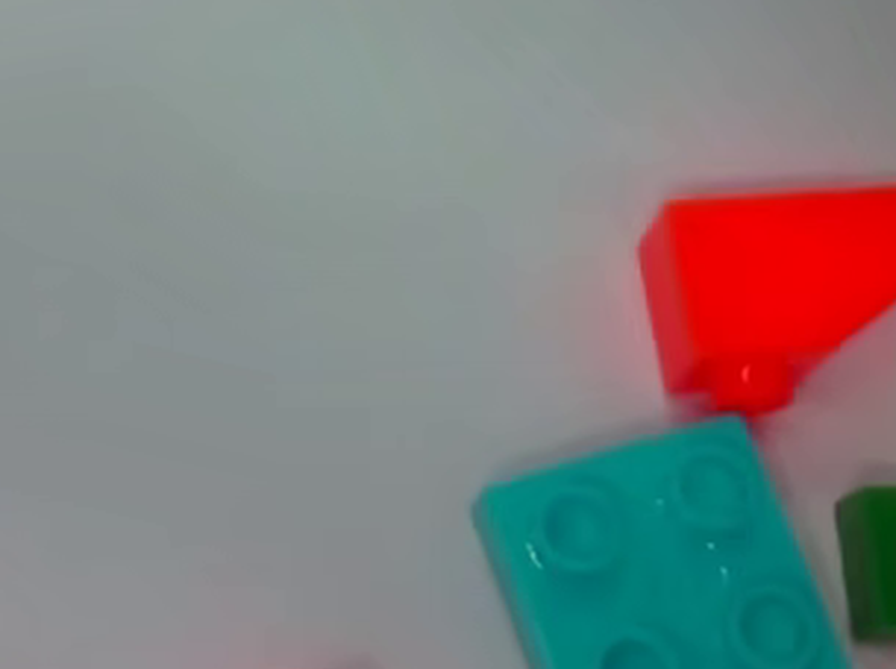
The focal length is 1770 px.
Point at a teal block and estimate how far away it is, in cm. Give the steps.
Location: (650, 573)
Endpoints: (520, 640), (794, 542)
Span in the image = sqrt((794 - 520)**2 + (640 - 542)**2) = 291 px
Real span ~ 3.1 cm
Distance from the camera = focal length * real span / span in the image = 1770 * 3.1 / 291 = 18.9 cm
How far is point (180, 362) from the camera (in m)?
0.204
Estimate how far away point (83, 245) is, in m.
0.210
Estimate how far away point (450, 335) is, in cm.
20.6
